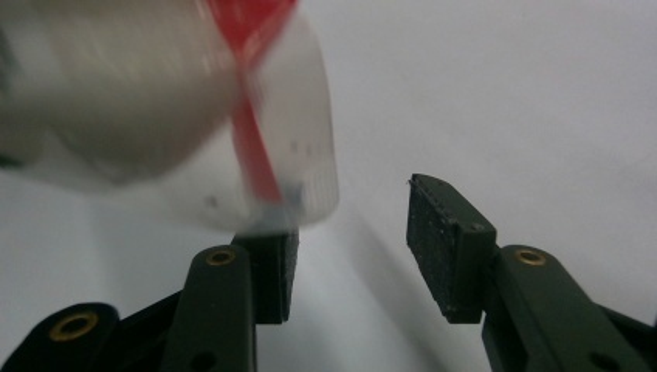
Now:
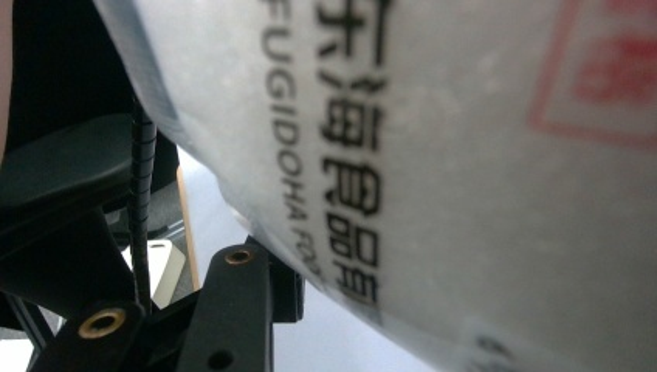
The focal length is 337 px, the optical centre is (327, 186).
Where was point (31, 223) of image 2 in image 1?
out of view
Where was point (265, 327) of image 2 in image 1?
on the gripper
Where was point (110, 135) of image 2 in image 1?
out of view
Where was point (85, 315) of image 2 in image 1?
on the gripper
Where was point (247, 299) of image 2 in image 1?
on the gripper
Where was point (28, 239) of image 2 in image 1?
out of view
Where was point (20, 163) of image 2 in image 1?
out of view
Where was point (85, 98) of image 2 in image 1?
out of view
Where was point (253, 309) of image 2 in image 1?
on the gripper
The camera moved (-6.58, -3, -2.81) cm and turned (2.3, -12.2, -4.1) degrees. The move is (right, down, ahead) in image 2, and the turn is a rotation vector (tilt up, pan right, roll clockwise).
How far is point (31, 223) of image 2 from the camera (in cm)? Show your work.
In image 1: out of view, so can't triangulate
Depth ≈ 19.9 cm
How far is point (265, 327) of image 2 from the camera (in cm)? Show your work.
In image 1: it moves with the camera, so can't triangulate
Depth ≈ 6.7 cm
